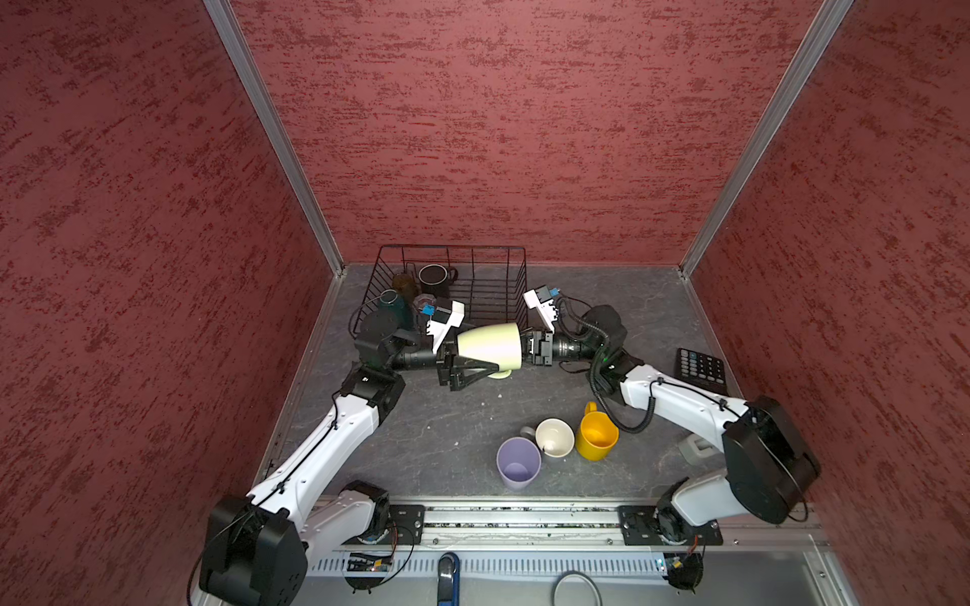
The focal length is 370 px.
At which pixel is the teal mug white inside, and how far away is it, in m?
(390, 301), 0.957 m
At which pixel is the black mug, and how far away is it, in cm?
(435, 279), 104.3 cm
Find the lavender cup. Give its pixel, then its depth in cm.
(518, 461), 83.1 cm
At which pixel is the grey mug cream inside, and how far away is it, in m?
(556, 436), 0.859 m
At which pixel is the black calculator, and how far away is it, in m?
(708, 370), 0.973 m
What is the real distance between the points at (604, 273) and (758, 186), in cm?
46.9
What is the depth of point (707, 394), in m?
0.519
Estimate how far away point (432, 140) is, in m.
0.931
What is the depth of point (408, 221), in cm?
112.7
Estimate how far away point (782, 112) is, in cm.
86.4
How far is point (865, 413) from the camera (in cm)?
67.3
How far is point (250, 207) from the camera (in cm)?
83.5
